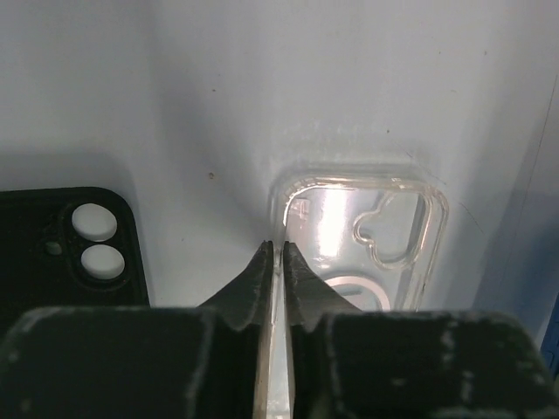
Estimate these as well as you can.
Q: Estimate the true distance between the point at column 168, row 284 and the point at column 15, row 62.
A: Around 9.6 centimeters, point to point.
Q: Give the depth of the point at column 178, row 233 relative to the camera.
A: It's 14.1 centimeters away.
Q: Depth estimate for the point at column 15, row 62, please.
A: The depth is 11.1 centimeters.
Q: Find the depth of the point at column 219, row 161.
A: Its depth is about 13.4 centimeters.
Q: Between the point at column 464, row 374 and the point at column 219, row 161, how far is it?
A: 11.7 centimeters
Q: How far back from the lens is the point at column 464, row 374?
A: Around 3.0 centimeters.
